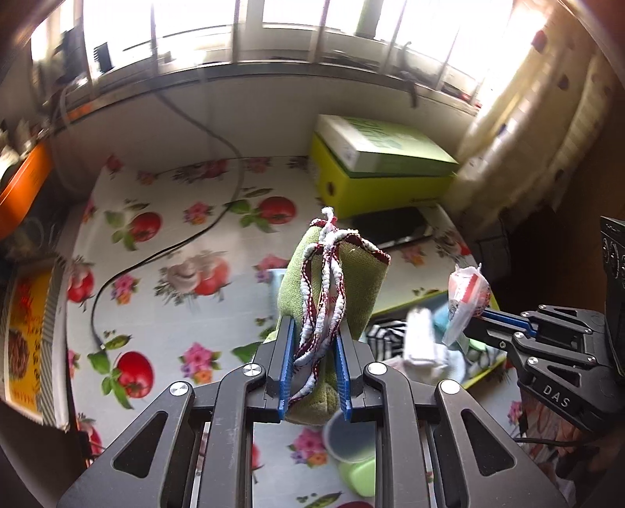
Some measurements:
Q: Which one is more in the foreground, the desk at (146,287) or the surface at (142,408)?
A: The surface at (142,408)
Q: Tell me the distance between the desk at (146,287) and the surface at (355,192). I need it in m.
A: Roughly 0.361 meters
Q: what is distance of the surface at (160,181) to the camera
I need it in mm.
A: Roughly 408 millimeters
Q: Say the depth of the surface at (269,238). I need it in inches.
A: Roughly 15.0 inches
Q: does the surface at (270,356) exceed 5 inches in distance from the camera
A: No
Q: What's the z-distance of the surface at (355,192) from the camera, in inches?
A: Roughly 14.6 inches
